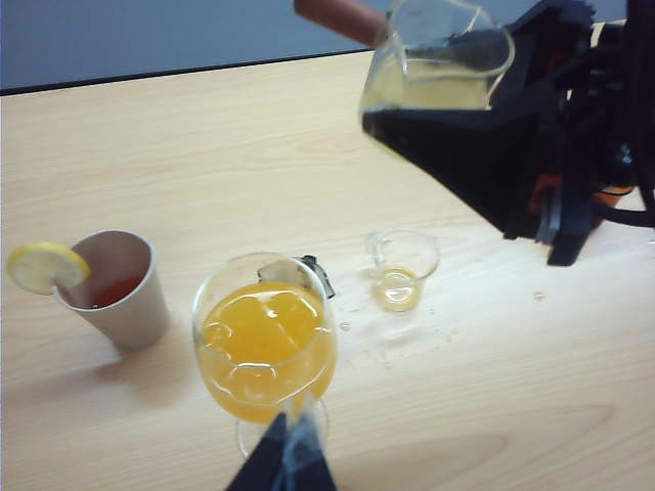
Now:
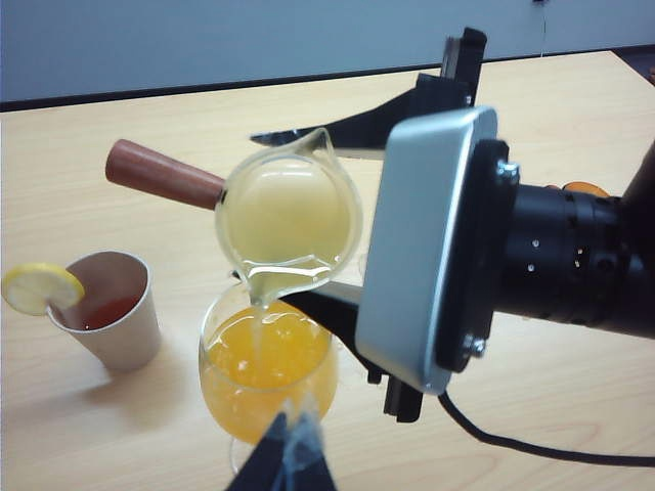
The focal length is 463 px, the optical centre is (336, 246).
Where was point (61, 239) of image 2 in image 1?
[70, 220]
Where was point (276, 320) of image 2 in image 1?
[273, 297]
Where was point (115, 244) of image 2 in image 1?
[120, 225]
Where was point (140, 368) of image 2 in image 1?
[148, 347]
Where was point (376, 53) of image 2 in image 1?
hidden
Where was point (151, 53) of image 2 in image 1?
[162, 34]
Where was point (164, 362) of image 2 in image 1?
[173, 339]
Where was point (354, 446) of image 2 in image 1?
[361, 425]
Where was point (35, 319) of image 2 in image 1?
[43, 299]
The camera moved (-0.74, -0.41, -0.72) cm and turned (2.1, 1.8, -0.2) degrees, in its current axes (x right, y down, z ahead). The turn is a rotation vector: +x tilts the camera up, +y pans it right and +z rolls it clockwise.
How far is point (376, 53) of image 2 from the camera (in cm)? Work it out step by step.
In image 1: hidden, so can't triangulate
Depth ≈ 204.8 cm
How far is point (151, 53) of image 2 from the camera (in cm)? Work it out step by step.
In image 1: (162, 34)
Lens distortion: small
Corrected for the turn = (162, 34) rotated by (-2.1, -1.8, 0.2) degrees = (149, 51)
Parallax in x = 149 − 151 = -2 px, too small to triangulate
Depth ≈ 177.3 cm
